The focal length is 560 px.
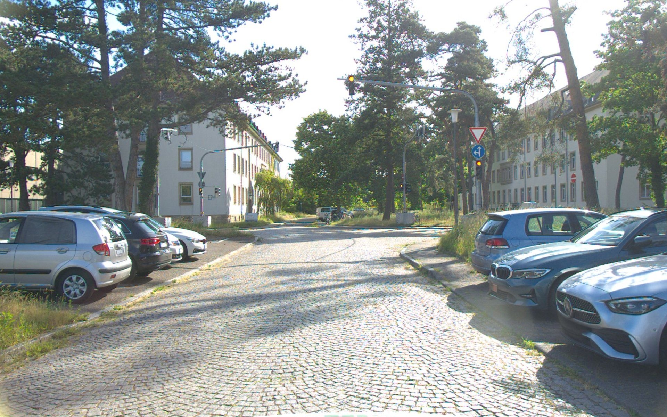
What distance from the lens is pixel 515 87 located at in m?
27.8

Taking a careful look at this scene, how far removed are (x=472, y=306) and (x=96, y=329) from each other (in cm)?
580

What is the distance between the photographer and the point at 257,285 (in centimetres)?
1197

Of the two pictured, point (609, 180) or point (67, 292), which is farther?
point (609, 180)

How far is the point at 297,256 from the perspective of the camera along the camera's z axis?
1875 cm

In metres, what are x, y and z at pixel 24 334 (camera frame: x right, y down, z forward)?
(-3.86, 1.51, 6.89)

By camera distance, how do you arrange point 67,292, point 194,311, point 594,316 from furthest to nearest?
point 67,292 > point 194,311 > point 594,316

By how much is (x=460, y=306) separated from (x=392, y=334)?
9.18 ft

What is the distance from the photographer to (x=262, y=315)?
8.34 metres

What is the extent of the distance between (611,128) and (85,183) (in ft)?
161

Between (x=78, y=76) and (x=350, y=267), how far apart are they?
2294 centimetres

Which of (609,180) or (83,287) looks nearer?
(83,287)

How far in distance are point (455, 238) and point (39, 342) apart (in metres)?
14.1

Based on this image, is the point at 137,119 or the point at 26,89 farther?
the point at 137,119

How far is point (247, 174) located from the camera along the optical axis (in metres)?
73.4

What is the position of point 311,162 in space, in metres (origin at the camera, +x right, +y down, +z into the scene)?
(-3.25, -4.79, 65.65)

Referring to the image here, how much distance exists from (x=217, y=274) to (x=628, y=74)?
108ft

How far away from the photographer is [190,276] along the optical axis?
574 inches

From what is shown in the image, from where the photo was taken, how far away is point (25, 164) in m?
55.5

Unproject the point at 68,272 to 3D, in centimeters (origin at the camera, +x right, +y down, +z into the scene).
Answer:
(-470, 112, 974)

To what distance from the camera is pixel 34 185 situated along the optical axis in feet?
157

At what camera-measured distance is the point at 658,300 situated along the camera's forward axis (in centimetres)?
516

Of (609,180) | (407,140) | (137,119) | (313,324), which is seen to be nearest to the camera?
(313,324)
